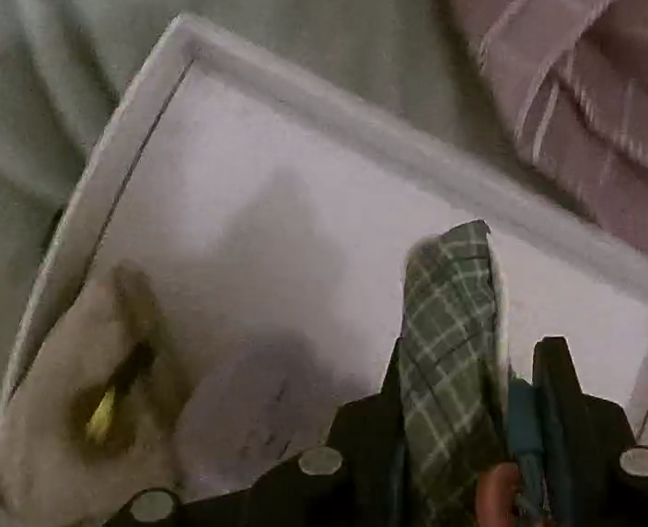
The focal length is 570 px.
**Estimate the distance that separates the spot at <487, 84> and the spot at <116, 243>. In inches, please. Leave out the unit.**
6.0

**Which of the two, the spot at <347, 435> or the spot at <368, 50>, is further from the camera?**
spot at <368, 50>

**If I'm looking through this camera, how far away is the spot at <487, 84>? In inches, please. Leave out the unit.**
7.7

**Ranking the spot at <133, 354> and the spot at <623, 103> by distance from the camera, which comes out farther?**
spot at <623, 103>

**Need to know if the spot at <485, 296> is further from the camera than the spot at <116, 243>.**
no

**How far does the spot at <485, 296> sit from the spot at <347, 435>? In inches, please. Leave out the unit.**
1.5

